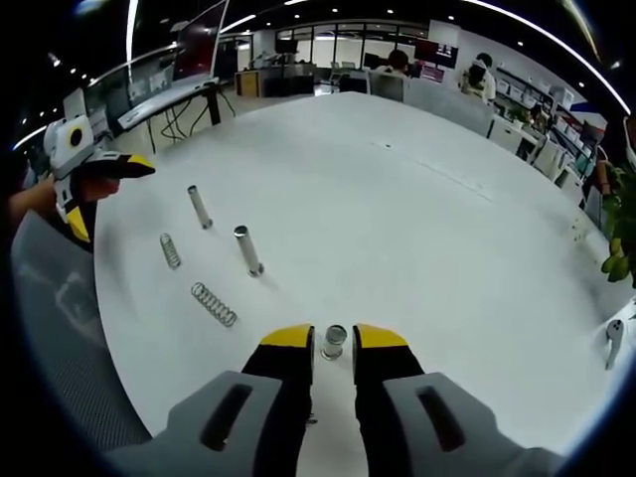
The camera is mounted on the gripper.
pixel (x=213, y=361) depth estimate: 0.13 meters.
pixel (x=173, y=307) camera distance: 0.16 meters.
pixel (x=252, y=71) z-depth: 3.59 meters.
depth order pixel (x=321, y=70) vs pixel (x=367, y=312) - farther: Pixel (x=321, y=70).
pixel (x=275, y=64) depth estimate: 3.78 meters.
